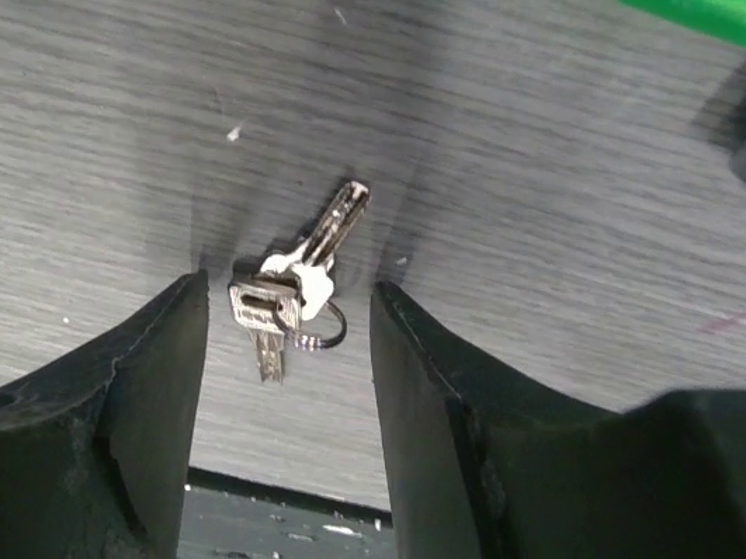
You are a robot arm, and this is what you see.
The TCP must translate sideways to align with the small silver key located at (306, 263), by 6 millimeters to the right.
